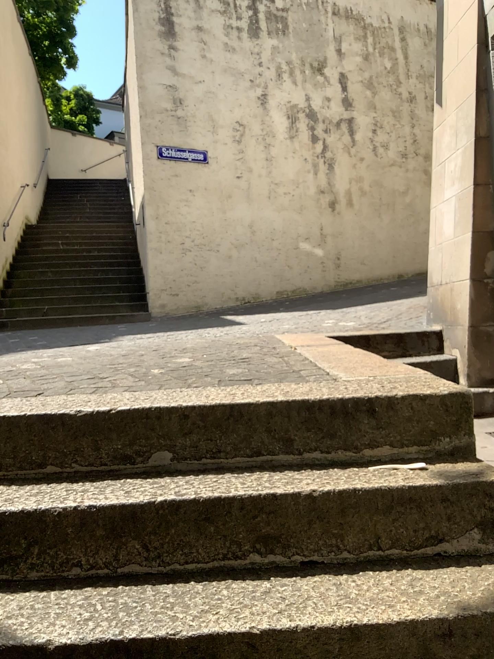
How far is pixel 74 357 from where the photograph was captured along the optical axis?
2672mm

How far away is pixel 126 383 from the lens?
2025 mm

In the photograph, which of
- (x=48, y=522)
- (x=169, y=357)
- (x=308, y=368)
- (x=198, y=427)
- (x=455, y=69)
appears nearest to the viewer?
(x=48, y=522)

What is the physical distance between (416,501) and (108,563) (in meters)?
0.78

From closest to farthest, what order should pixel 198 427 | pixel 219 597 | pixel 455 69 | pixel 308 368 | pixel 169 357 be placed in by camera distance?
pixel 219 597
pixel 198 427
pixel 308 368
pixel 169 357
pixel 455 69

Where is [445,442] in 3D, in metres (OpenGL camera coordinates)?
(0.58, -0.34, -1.63)

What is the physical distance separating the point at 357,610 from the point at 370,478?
1.18ft

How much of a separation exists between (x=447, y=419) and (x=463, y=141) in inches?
103

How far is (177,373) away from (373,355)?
80cm

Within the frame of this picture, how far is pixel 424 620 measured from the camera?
1.12 metres

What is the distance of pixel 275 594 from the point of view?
1.22 meters

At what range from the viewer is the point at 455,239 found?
3752 mm

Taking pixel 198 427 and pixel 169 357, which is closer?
pixel 198 427

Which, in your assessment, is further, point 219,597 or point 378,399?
point 378,399

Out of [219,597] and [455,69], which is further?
[455,69]

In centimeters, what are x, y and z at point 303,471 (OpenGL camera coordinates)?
(15, -40, -153)

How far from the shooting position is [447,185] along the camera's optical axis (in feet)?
12.3

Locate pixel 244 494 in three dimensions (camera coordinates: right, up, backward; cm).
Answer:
(-1, -41, -138)

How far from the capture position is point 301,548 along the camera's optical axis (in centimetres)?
138

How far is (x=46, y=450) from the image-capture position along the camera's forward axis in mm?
1615

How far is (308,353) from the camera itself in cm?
247

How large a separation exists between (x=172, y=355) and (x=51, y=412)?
3.57 feet

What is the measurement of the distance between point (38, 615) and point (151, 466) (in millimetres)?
510
